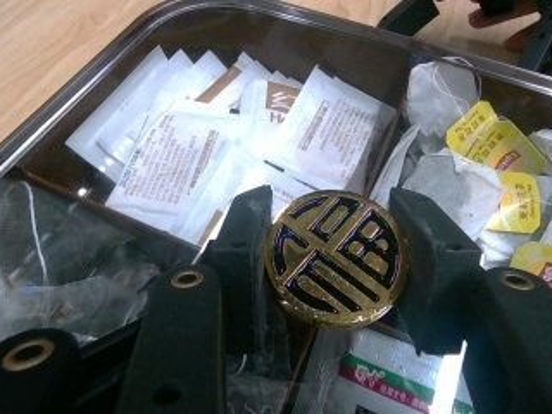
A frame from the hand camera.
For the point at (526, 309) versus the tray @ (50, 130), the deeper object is the tray @ (50, 130).
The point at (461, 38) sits 259 millimeters from the camera.
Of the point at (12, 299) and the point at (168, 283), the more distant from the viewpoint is the point at (12, 299).
